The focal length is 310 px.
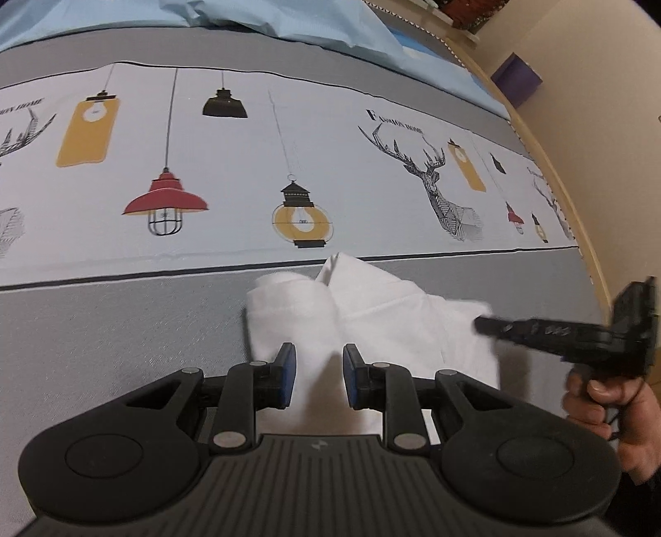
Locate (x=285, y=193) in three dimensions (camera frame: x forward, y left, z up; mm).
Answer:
(282, 31, 80)

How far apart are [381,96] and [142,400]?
0.526 meters

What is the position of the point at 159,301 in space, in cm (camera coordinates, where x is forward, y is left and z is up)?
(20.3, 11.5, -1.7)

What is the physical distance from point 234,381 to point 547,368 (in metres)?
0.453

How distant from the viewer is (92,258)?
0.624ft

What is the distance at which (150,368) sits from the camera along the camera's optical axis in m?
0.184

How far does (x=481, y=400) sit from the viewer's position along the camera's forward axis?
0.080 metres

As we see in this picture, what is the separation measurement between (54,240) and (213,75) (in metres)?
0.276

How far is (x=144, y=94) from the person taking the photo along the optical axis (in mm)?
263

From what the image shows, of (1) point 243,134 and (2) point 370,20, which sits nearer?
(1) point 243,134

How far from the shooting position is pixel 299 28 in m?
0.436

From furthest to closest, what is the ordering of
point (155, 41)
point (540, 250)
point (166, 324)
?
point (540, 250)
point (155, 41)
point (166, 324)

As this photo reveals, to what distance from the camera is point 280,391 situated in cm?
9.9

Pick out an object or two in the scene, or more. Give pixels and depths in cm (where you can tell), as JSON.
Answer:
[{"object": "grey woven bedspread", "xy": [104, 331], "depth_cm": 17.8}, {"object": "folded white garment", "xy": [372, 313]}, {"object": "pale band", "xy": [248, 165]}]

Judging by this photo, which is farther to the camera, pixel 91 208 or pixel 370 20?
pixel 370 20

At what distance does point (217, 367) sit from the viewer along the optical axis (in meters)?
0.203

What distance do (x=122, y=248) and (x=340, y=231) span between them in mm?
191

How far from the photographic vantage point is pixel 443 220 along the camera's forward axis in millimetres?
360
